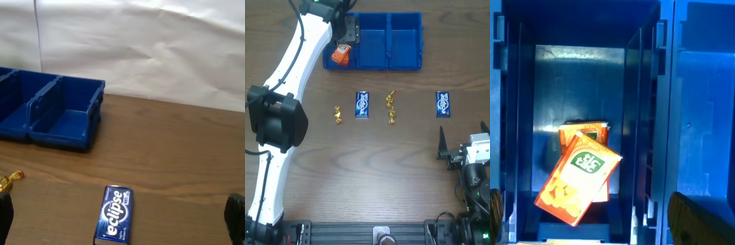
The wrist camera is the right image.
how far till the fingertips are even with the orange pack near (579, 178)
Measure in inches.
About 2.0 in along the axis.
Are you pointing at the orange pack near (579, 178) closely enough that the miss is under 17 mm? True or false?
false
